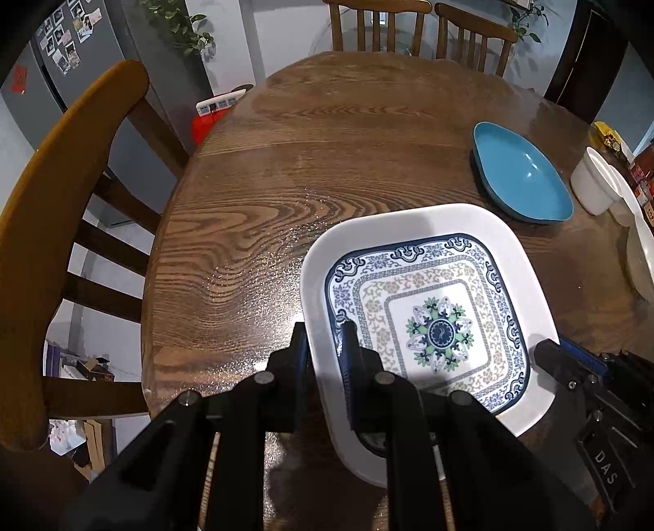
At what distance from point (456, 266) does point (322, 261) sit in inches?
3.27

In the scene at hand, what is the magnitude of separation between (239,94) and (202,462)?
3.438ft

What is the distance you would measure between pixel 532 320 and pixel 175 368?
24.2 centimetres

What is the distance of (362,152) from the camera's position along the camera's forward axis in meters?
0.215

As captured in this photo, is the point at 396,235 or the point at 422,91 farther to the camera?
the point at 422,91

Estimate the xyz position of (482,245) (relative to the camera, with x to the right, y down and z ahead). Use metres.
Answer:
(0.105, -0.015, 0.148)

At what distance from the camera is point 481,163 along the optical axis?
177 millimetres

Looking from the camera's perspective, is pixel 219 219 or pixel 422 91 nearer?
pixel 219 219

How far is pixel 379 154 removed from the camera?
0.214m

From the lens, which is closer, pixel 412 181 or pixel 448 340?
pixel 448 340

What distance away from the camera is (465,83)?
30.7cm

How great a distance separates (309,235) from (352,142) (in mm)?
114

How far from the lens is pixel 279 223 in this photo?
0.184m

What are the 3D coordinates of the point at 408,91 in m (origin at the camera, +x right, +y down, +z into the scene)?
(0.111, -0.247, 0.276)

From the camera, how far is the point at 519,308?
0.129 meters

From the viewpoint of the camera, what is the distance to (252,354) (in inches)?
5.71

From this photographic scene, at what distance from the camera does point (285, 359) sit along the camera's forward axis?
0.091 meters

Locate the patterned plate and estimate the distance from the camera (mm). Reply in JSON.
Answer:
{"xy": [437, 326], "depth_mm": 129}
